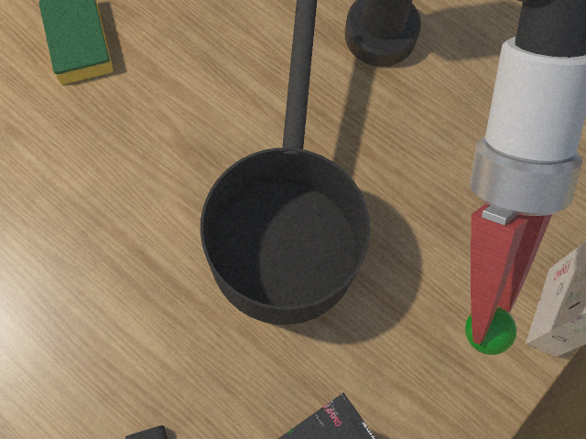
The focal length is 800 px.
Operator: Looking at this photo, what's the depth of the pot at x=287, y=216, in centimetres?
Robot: 90.1 cm
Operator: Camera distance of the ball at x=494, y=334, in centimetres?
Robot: 68.0 cm
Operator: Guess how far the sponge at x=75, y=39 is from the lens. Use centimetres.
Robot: 93.1 cm
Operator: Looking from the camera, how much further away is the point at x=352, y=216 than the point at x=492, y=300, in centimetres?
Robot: 22.3 cm
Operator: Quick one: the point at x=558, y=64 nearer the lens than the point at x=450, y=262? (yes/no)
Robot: Yes
